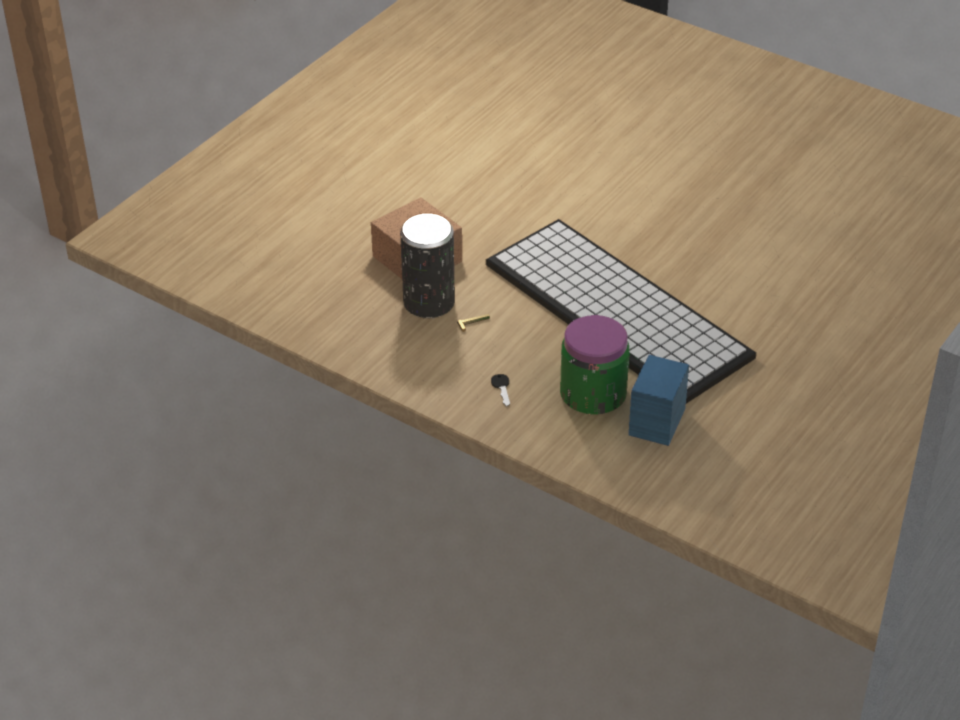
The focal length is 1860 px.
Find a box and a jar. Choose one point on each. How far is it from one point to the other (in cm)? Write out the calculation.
Box: at (658, 400), depth ~ 213.7 cm
Jar: at (594, 364), depth ~ 216.4 cm
Difference in the image plane ~ 8.3 cm
Depth difference = 216.4 - 213.7 = 2.7 cm
Distance = sqrt(difference in the image plane**2 + depth difference**2) = sqrt(8.3**2 + 2.7**2) = 8.7 cm
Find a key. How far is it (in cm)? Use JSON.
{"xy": [502, 386], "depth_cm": 225.3}
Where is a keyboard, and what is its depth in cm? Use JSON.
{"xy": [623, 296], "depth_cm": 235.5}
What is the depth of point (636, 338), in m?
2.296
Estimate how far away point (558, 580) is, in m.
3.086
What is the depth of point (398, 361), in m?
2.292
